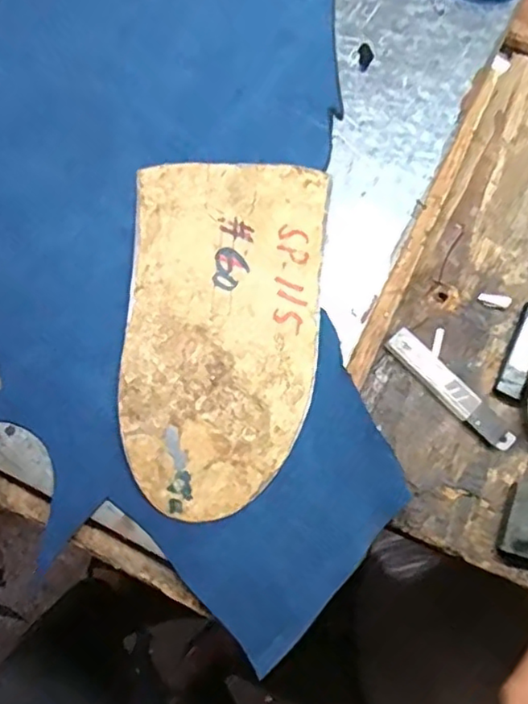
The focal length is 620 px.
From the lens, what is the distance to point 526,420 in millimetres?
475

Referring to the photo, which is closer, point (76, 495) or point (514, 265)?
point (76, 495)

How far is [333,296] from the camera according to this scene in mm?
478

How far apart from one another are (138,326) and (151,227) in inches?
3.38

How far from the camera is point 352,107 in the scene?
1.740 feet

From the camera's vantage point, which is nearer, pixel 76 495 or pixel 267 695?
pixel 76 495

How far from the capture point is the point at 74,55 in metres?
0.53

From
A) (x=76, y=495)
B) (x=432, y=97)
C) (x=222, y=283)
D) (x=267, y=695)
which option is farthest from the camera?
(x=267, y=695)

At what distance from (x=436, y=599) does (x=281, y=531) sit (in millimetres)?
947

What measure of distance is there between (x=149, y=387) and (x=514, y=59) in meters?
0.44

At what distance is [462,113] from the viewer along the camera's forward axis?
0.53m

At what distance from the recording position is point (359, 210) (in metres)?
0.50

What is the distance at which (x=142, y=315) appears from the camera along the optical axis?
470 millimetres

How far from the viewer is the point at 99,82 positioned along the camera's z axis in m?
0.52

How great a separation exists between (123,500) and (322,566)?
0.15 m

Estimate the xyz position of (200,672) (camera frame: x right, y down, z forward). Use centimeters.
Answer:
(-12.4, 61.8, 116.4)

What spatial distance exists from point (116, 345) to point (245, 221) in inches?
5.56

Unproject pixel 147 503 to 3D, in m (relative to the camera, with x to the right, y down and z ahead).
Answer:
(-0.082, 0.106, 0.426)

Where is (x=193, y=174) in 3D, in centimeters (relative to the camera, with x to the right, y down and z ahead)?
(-5.8, -14.6, 51.1)

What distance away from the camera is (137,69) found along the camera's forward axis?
52.8 cm

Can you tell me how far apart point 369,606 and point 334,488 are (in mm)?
953

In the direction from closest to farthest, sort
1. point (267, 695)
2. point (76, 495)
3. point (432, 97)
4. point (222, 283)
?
1. point (76, 495)
2. point (222, 283)
3. point (432, 97)
4. point (267, 695)

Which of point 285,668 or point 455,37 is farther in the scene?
point 285,668
